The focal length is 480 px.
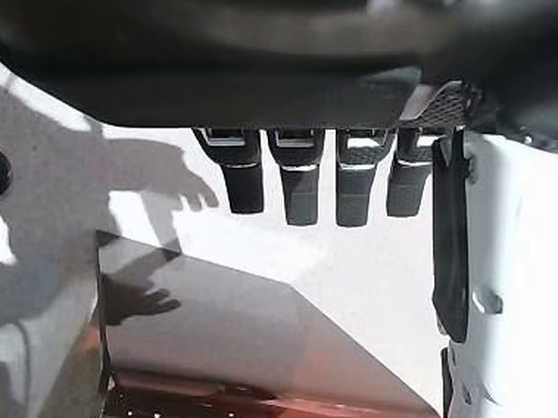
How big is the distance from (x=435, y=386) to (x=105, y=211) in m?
0.675

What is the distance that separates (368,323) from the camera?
82.5cm

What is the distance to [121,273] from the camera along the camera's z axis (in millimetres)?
508

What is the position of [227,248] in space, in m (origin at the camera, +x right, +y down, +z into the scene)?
(-0.078, 0.061, 0.721)

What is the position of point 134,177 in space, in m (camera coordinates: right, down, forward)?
(-0.191, -0.038, 0.669)

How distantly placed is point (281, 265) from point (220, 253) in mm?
101

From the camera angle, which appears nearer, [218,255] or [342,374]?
[342,374]

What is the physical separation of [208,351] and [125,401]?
9.8 centimetres

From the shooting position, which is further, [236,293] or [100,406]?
[236,293]

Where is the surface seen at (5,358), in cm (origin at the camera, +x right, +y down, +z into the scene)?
(-34.0, 18.9, 62.1)

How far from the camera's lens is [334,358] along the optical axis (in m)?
0.475

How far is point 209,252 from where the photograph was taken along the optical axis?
711 millimetres

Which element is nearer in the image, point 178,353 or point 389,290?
point 178,353

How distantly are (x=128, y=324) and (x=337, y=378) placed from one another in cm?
18.4

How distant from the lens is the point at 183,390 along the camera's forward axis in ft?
1.022

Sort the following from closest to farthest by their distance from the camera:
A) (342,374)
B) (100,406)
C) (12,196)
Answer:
(100,406) → (342,374) → (12,196)

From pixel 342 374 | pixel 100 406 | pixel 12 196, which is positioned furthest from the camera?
pixel 12 196

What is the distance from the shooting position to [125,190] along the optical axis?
666mm

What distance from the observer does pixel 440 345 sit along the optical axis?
89.1cm

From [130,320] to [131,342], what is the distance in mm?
40

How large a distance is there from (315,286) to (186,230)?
228 mm

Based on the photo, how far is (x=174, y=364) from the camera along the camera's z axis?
1.107ft

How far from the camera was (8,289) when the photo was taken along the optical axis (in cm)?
62.1
